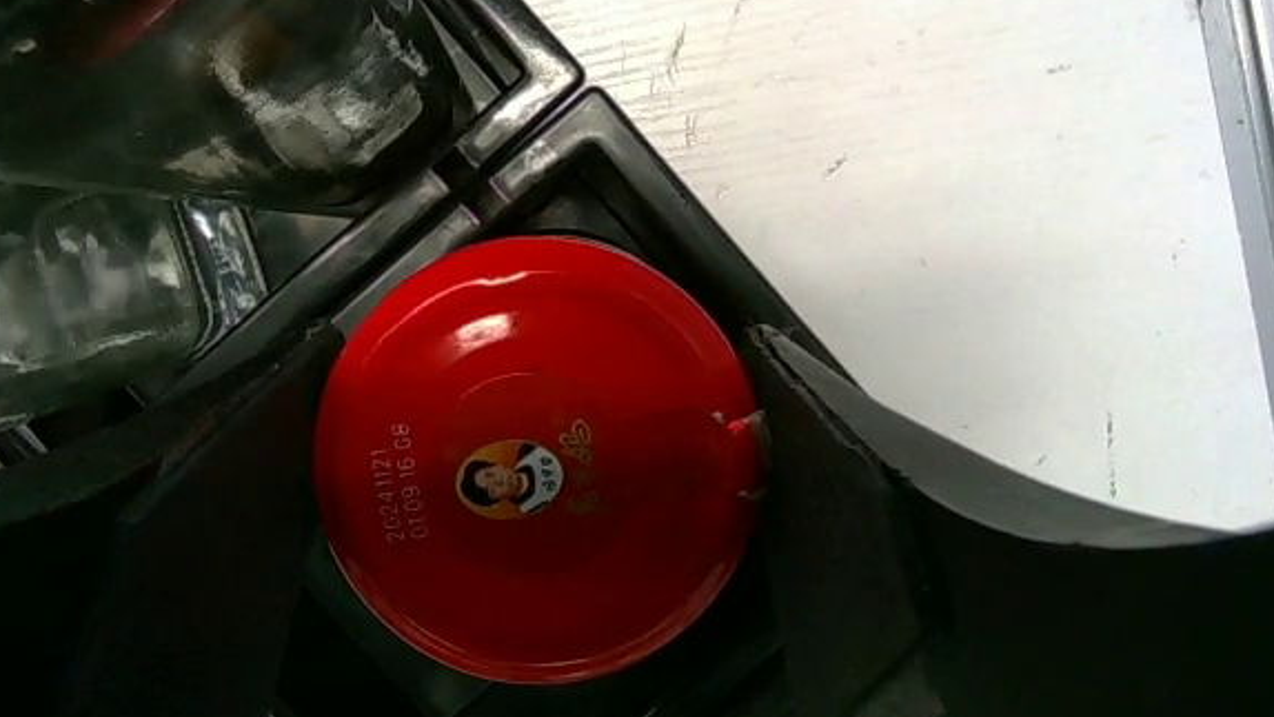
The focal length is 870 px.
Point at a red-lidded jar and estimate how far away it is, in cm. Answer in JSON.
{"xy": [524, 413], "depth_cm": 11.8}
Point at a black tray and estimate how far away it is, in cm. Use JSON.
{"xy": [527, 101], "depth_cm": 18.4}
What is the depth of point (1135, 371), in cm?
26.9
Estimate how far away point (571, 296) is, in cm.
12.0
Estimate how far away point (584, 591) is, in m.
0.12
